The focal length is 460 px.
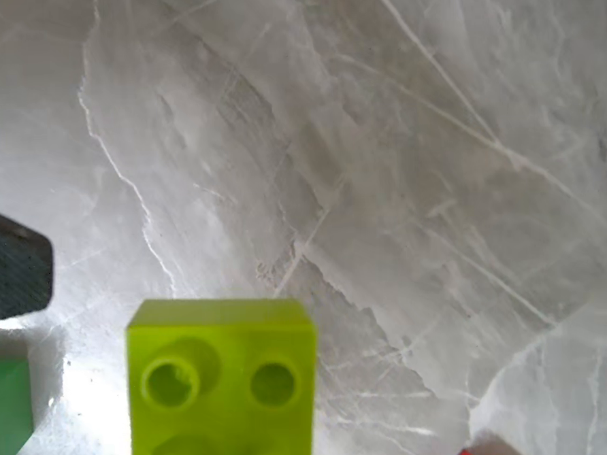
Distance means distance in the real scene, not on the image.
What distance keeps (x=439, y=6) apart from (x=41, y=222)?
160mm

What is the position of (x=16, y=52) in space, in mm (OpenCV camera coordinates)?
(-102, -58, 157)

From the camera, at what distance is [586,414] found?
0.204 metres

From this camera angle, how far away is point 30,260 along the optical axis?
0.255 feet

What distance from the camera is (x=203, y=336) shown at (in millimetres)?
71

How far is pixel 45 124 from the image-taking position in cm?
16.0

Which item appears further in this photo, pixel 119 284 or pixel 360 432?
pixel 360 432

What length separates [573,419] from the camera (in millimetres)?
204

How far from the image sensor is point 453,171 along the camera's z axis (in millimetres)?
187

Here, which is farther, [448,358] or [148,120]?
[448,358]

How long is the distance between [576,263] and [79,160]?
19.2cm

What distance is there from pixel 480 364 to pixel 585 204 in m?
0.067

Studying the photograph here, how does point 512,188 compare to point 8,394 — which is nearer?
point 8,394

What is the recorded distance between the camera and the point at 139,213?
16.8cm

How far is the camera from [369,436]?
19.1 cm

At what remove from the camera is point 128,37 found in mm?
163

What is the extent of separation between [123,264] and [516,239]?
15.0 cm

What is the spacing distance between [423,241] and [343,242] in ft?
0.099

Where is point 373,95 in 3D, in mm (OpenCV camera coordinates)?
(23, -42, 179)

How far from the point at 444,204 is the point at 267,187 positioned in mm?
67

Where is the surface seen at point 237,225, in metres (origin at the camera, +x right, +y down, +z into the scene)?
(-0.026, 0.000, 0.175)
